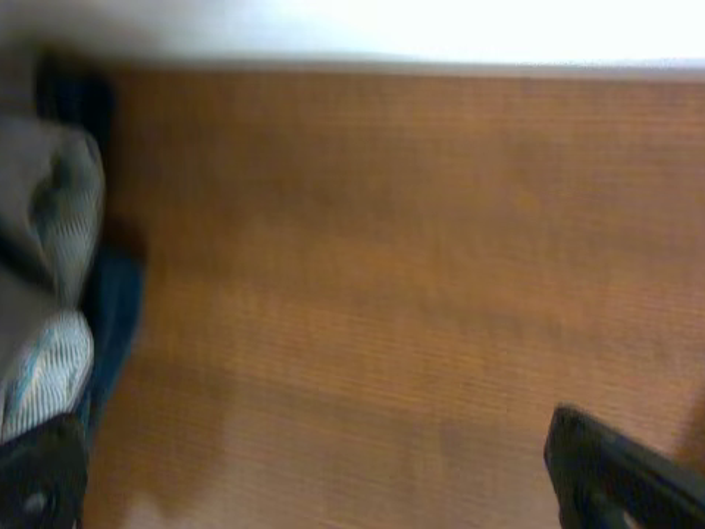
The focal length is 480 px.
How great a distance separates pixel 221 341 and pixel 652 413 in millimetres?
171

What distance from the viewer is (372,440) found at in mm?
192

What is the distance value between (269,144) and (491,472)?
16.8cm

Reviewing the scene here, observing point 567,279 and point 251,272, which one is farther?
point 251,272

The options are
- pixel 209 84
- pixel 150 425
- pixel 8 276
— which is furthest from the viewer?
pixel 209 84

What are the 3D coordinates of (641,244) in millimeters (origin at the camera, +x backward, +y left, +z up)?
(-186, -108, 8)

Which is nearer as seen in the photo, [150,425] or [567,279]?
[567,279]

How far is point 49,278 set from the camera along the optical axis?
0.601 ft

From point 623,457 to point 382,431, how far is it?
0.414 feet

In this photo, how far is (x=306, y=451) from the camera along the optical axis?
19.6 cm

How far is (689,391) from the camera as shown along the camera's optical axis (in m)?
0.175

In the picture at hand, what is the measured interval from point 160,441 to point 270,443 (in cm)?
5.3

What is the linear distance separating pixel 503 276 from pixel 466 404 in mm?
52

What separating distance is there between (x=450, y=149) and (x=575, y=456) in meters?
0.145

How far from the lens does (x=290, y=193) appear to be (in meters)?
0.217

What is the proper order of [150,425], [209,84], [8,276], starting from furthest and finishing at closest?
1. [209,84]
2. [150,425]
3. [8,276]

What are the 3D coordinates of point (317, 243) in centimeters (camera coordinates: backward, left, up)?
(-21.0, 1.6, 0.9)

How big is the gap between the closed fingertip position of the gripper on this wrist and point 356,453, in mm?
106

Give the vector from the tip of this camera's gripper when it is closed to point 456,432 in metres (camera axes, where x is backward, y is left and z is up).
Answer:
(-0.092, -0.047, -0.031)

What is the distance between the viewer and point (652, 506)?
2.74 inches

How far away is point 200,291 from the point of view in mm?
217

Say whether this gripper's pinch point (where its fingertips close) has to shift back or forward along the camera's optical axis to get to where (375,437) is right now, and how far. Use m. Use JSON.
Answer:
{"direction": "forward", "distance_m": 0.097}

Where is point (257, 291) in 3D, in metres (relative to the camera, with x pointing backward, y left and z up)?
(-0.212, 0.043, -0.012)

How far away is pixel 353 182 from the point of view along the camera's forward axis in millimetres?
212

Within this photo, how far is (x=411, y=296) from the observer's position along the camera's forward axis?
19.9cm

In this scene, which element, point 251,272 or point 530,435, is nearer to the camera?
point 530,435

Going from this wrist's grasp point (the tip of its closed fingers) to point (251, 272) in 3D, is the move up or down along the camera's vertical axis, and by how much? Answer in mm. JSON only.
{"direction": "up", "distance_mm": 30}
